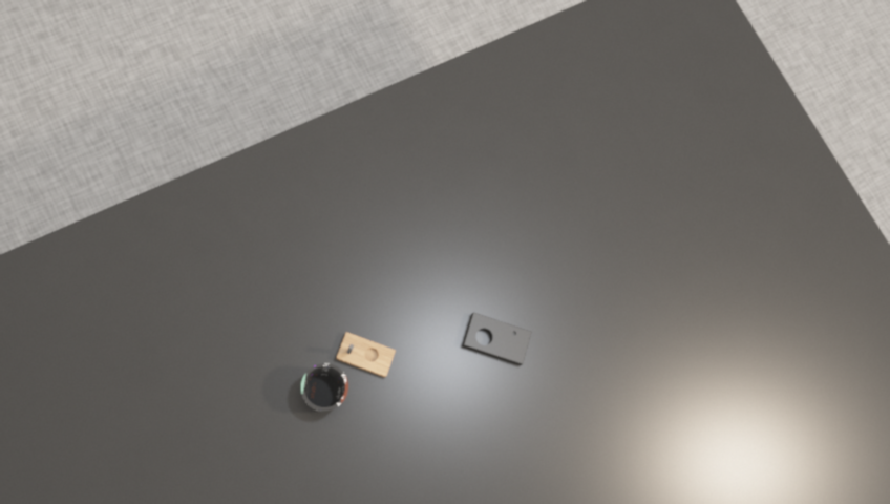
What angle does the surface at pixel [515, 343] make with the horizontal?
0 degrees.
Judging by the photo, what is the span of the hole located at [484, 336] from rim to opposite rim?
2.0 cm.
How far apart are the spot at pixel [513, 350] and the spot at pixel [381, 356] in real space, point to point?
15.5 cm.
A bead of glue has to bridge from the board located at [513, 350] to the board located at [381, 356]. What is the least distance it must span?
7.9 cm.
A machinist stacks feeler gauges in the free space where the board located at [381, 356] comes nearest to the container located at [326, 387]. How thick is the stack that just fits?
1.5 cm.
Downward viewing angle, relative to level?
73 degrees.
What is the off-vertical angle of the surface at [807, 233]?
90 degrees.
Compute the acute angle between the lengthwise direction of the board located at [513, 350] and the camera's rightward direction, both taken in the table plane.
17 degrees.
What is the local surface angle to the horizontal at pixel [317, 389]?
0 degrees.
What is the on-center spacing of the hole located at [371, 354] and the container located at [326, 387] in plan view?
6.7 cm.
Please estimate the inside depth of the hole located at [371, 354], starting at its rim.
0.7 cm.
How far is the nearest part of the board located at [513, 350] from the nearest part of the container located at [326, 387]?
14.5 cm.
